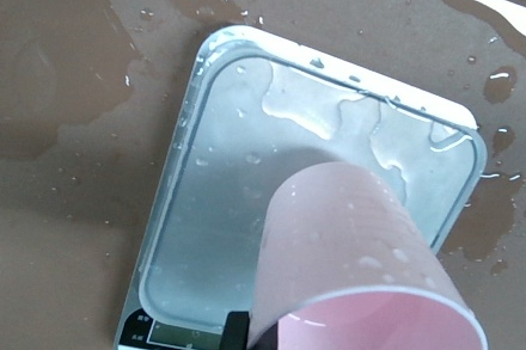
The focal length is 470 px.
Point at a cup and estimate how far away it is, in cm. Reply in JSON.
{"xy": [326, 284], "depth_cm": 13.6}
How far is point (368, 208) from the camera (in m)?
0.174
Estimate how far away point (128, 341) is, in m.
0.257
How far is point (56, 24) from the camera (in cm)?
20.7
